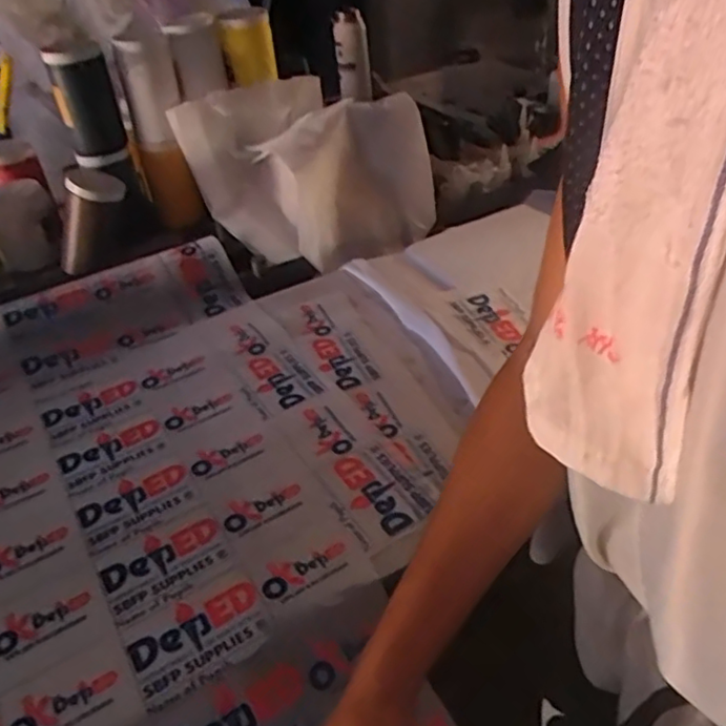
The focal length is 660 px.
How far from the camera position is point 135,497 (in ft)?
2.539

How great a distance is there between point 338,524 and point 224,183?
78.1 centimetres

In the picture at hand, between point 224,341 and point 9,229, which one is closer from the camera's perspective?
point 224,341

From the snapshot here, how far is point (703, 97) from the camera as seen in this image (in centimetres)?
21.7

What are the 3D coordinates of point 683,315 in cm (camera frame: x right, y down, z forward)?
(12.7, -1.9, 26.2)

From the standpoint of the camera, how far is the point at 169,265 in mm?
1129

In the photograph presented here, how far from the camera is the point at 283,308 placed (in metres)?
1.077

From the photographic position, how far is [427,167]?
1.248 m

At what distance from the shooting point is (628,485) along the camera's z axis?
32.7cm

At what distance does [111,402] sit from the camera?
0.914m

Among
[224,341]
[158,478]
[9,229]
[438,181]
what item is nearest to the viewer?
[158,478]

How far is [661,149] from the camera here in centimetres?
23.6

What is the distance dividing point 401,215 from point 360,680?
930 millimetres

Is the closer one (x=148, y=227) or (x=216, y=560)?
(x=216, y=560)

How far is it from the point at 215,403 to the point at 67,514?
226mm

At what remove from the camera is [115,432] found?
86.7 cm

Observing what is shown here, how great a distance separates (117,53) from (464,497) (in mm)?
1070

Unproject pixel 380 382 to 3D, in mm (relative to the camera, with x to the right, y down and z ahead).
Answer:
(24, 27, 904)

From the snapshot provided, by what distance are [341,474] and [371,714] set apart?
0.376m

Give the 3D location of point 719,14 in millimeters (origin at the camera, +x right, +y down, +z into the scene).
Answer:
(108, -106, 202)

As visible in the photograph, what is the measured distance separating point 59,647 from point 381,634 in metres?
0.366

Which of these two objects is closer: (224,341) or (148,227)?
(224,341)

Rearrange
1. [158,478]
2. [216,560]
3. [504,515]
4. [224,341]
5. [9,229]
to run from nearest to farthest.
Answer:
[504,515] < [216,560] < [158,478] < [224,341] < [9,229]
